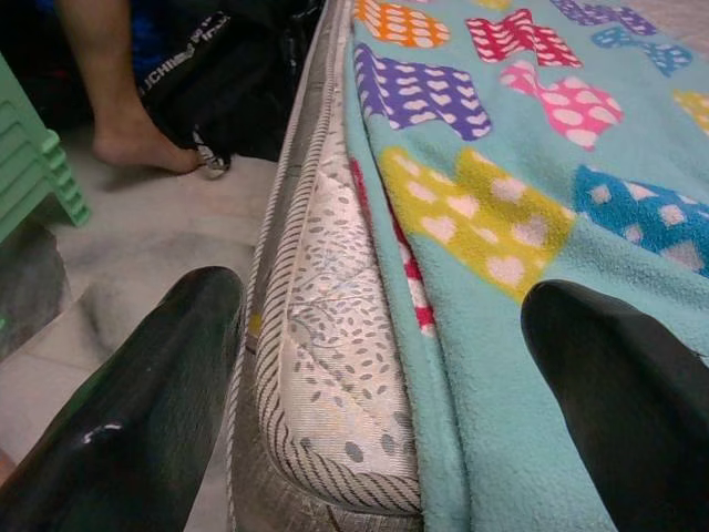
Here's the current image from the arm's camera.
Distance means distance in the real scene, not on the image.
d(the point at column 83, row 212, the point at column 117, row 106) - 199 mm
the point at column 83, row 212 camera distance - 813 mm
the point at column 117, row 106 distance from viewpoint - 778 mm
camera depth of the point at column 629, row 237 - 281 mm
